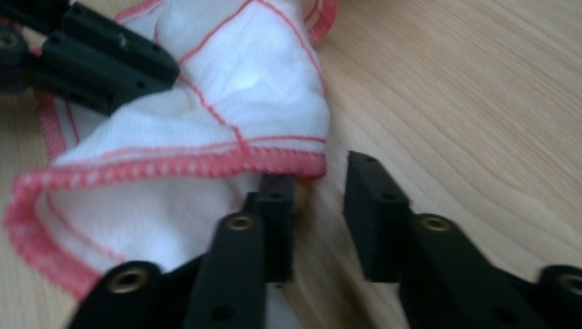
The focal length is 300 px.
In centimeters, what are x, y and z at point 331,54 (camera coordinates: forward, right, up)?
(15.2, 2.1, 5.6)

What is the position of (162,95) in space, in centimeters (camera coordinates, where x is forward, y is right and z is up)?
(9.8, -4.2, 2.3)

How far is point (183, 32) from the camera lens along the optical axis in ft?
0.373

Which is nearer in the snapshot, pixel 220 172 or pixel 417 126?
pixel 220 172

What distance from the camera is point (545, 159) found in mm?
115

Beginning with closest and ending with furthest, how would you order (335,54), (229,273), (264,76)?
1. (229,273)
2. (264,76)
3. (335,54)

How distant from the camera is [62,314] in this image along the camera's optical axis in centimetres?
9.9

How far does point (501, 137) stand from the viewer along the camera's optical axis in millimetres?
121

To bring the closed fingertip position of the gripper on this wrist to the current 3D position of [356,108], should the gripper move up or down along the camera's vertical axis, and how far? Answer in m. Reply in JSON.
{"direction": "up", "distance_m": 0.031}

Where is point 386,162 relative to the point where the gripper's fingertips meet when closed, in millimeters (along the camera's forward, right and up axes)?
(7, 29, 7)

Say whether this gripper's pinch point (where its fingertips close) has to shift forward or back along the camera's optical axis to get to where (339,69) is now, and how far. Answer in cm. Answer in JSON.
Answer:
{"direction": "forward", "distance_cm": 3.4}

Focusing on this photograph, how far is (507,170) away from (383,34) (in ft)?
0.293

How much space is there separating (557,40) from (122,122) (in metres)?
0.195

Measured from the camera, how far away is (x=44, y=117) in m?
0.143

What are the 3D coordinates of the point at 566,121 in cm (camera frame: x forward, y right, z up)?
(12.2, 11.4, 1.8)

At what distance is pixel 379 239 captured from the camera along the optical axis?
7.1 centimetres

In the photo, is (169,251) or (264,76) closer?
(169,251)

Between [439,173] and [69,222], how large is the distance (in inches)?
4.96

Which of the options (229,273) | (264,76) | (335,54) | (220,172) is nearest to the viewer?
(229,273)

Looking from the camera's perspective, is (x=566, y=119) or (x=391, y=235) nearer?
(x=391, y=235)

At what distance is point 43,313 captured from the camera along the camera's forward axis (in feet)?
0.330

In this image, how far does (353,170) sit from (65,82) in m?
0.100

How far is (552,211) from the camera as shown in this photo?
0.343 ft

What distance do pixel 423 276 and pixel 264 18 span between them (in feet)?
0.328

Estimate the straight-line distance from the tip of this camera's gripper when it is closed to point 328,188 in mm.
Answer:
6

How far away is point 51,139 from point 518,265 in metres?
0.195

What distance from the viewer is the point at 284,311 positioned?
9.5 centimetres
